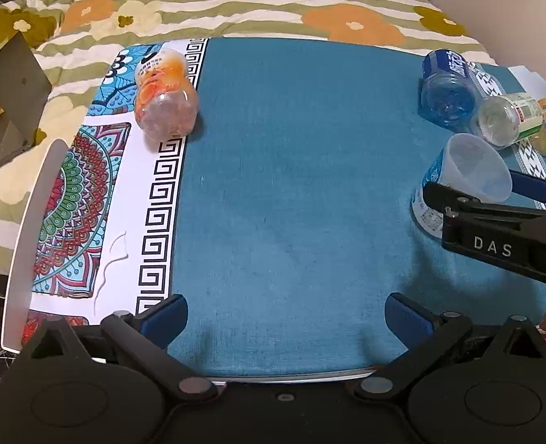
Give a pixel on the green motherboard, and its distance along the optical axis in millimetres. I don't see any green motherboard in this image.
Where in the image can you see any cup? (x=464, y=181)
Give a pixel on the orange bottle, and its distance along the optical axis in millimetres. (x=164, y=105), 237 millimeters
What's the depth of point (x=93, y=297) in this frame? From where the picture was taken, point (x=93, y=297) is about 209 millimeters away.
Would you say point (x=488, y=33) sits under 400 millimeters away from the camera? Return a boolean. False
